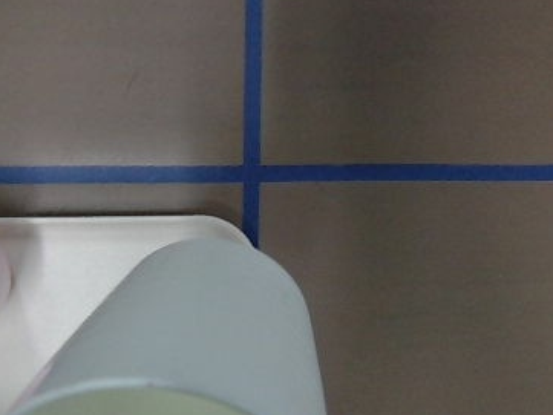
Pick the nearer of the spot at pixel <264, 265> and the spot at pixel <431, 230>.
the spot at pixel <264, 265>
The spot at pixel <42, 9> further away than the spot at pixel <106, 352>?
yes
Tell me how far into the scene the spot at pixel <474, 140> sits, measured from the camera.
about 43.8 cm
Report the point-to-point distance between the spot at pixel <264, 265> and the spot at pixel <474, 140>.
about 26.9 cm
